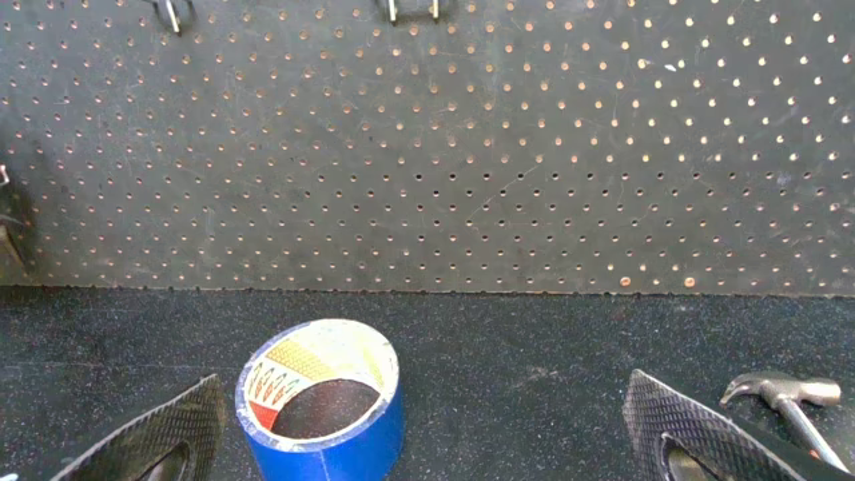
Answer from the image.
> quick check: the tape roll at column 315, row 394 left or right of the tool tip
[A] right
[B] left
B
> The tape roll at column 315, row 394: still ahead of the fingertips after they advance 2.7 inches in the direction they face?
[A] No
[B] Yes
B
